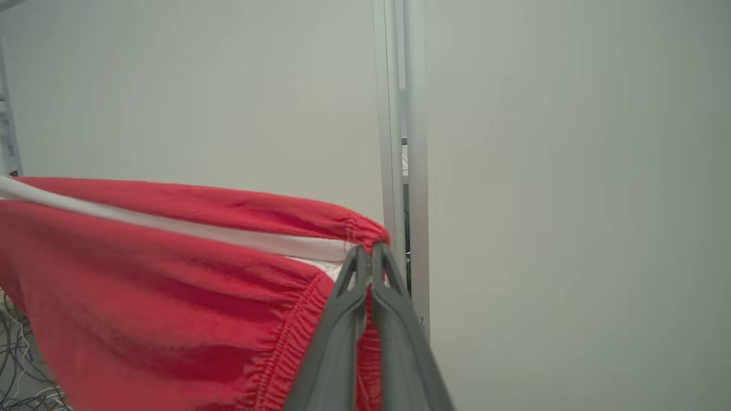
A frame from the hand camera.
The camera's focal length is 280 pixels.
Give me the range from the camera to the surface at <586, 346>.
42.8 cm

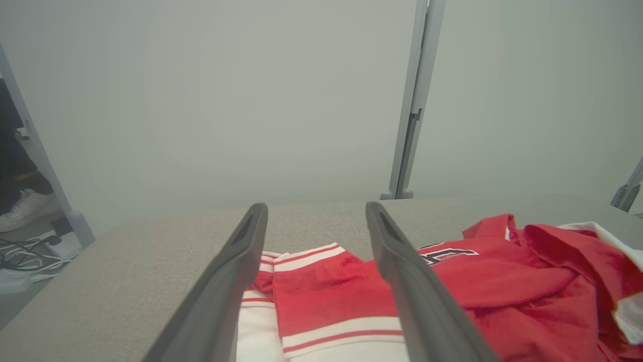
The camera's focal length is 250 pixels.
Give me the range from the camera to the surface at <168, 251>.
35.3 cm

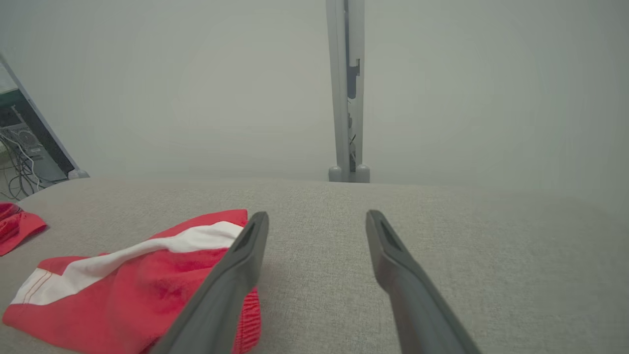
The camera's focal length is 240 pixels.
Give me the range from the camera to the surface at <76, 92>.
68.8 cm

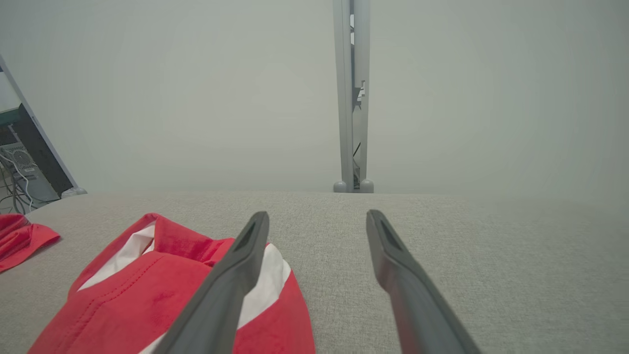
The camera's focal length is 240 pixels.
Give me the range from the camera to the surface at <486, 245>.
27.0 cm

